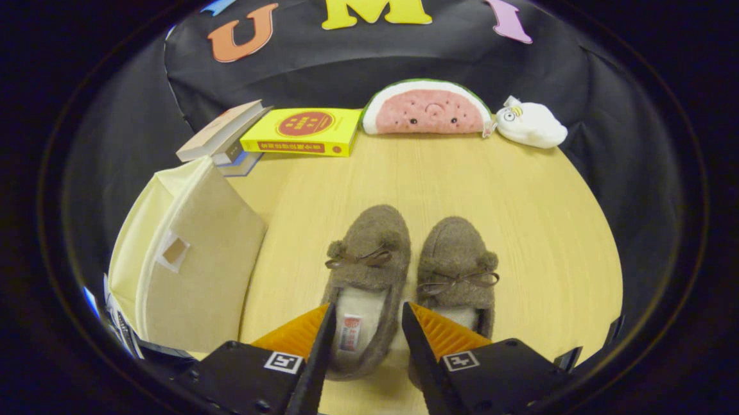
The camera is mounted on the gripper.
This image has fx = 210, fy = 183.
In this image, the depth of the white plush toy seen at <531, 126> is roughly 334 mm.
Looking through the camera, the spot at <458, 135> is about 448 mm away.
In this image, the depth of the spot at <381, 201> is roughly 323 mm.
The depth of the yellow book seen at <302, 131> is 410 mm.
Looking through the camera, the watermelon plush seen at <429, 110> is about 381 mm away.
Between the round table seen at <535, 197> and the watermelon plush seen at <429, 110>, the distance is 298 mm.
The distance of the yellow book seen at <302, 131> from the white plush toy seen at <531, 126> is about 533 mm.
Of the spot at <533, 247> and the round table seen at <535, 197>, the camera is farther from the round table seen at <535, 197>.
